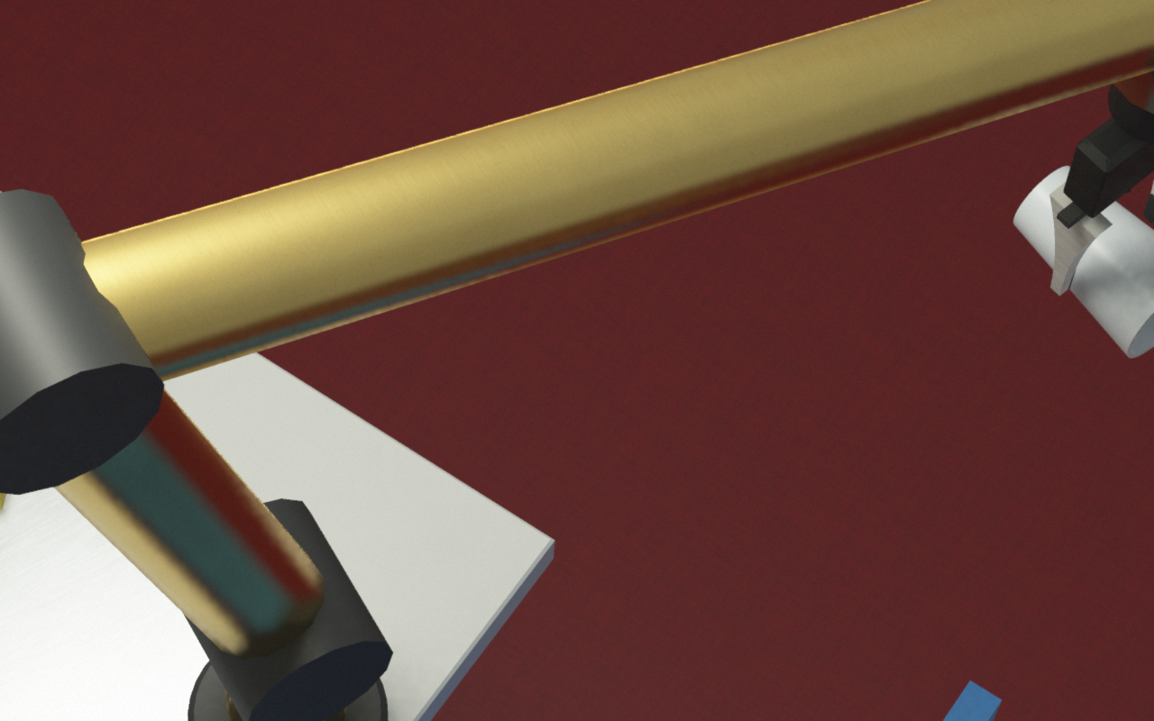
1. Give the depth of the spot at (1128, 217) relative to the camera.
1) 3.36m
2) 1.91m
3) 0.62m
4) 1.08m
2
2. Give the depth of the spot at (1057, 177) relative to the camera.
1) 1.92m
2) 1.06m
1
3. Give the depth of the spot at (1069, 27) relative to the camera.
1) 2.88m
2) 1.60m
3) 0.89m
4) 5.19m
2
4. Give the depth of the spot at (1101, 138) relative to the camera.
1) 2.89m
2) 1.77m
2
5. Give the depth of the spot at (1134, 197) relative to the camera.
1) 3.03m
2) 1.82m
1
6. Give the depth of the spot at (499, 159) relative to the camera.
1) 2.64m
2) 1.44m
2
